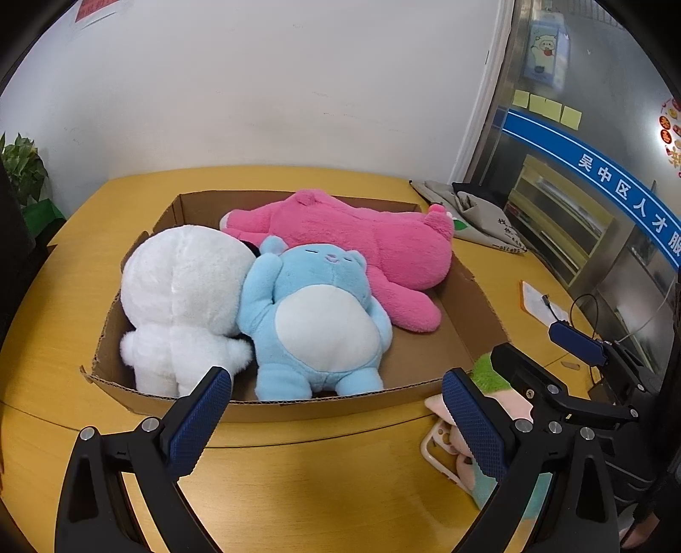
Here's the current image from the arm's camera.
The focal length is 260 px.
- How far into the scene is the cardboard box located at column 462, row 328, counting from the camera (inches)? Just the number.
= 13.8
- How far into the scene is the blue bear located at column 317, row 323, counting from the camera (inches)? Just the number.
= 8.6
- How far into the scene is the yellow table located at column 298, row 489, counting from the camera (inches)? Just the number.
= 7.4
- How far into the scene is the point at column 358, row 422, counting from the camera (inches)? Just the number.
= 9.8
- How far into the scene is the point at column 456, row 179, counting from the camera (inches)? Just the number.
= 36.2
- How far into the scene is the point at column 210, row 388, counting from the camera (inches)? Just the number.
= 3.5
